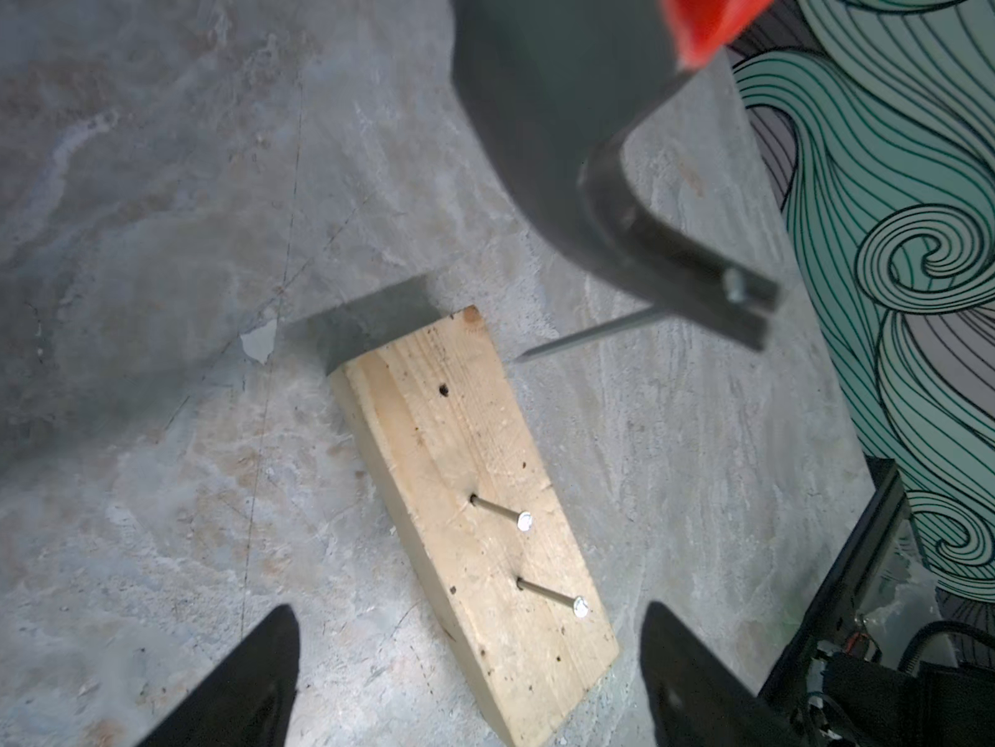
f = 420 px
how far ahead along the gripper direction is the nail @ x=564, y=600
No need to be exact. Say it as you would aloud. six centimetres
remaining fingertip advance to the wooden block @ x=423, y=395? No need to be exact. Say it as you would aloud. eleven centimetres
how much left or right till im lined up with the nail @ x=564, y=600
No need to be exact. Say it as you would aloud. four centimetres right
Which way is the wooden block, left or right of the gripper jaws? left
